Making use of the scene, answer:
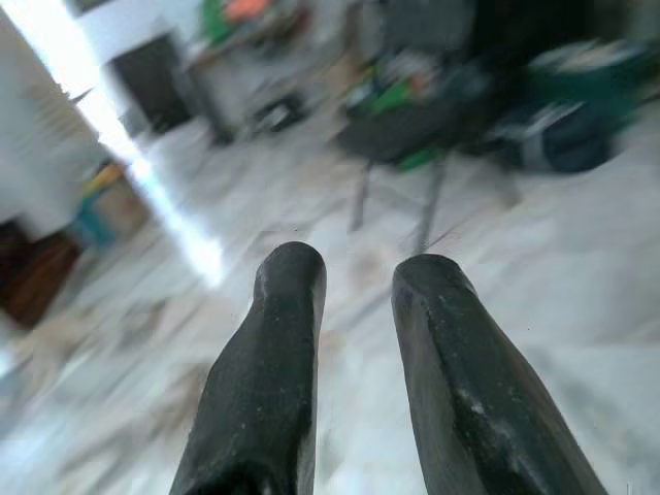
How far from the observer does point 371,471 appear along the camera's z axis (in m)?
0.869

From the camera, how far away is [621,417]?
81.1cm

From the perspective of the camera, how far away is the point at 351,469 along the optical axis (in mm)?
886

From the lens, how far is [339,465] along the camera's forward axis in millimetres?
902

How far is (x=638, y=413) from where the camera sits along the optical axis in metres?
0.808

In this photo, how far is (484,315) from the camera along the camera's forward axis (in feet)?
0.245

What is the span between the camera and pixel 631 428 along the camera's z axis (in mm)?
799

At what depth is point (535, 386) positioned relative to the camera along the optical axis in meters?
0.068

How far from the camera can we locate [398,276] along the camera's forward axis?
103 mm
